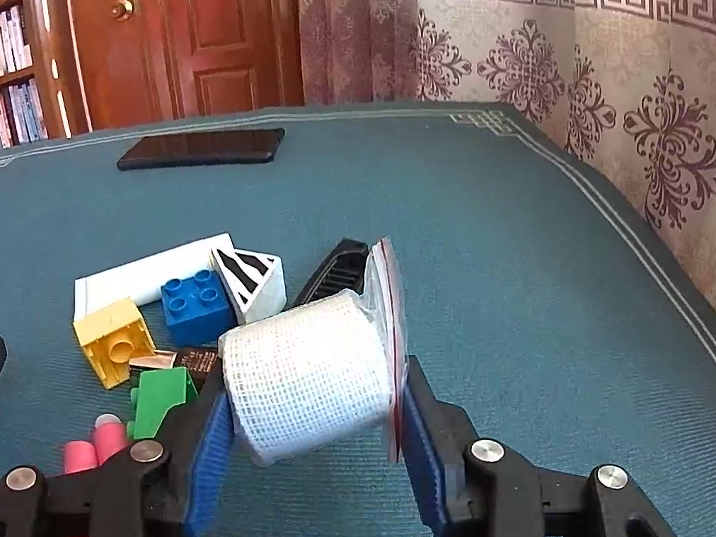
If this image were projected onto a thin screen and watched from behind the screen, would the bagged gauze roll appear to the right or left of the white tube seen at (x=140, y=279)?
left
If a sheet slid horizontally across the camera's lens and covered the white tube before the bagged gauze roll, which side did it come in from, right or left?
left
Would the bagged gauze roll take up more of the picture if it were relocated to the white tube's position?
no
Is the claim 'the bagged gauze roll is nearer the camera than the black phone' false?
no
Turned upside down by a half turn, would the image show the black phone in its left half?
no
With two side-by-side cameras at this spot, which would have the bigger pixel offset between views: the white tube or the black phone?
the white tube
